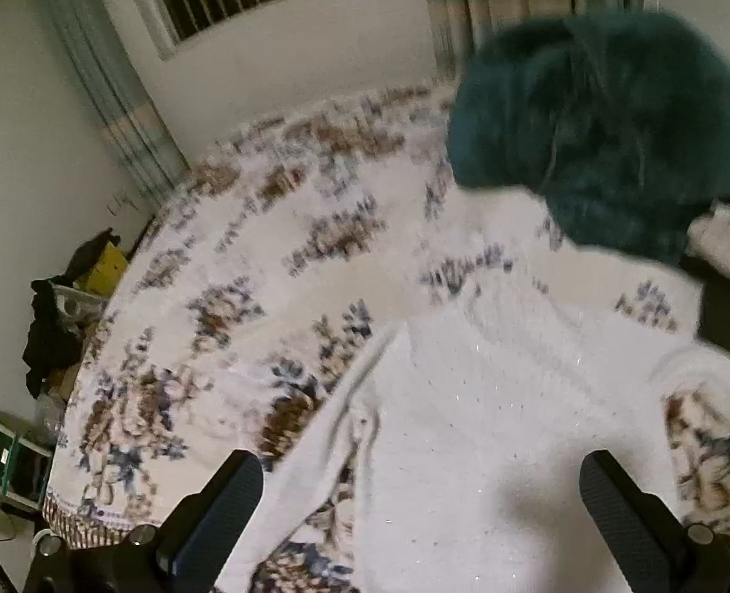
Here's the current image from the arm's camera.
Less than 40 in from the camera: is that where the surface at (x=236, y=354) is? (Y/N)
Y
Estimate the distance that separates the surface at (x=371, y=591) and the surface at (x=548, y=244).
Approximately 27.2 in
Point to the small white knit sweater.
(x=468, y=453)
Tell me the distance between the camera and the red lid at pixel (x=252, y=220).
No red lid visible
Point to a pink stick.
Pink stick not found
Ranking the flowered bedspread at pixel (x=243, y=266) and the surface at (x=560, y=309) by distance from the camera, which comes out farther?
The flowered bedspread at pixel (x=243, y=266)
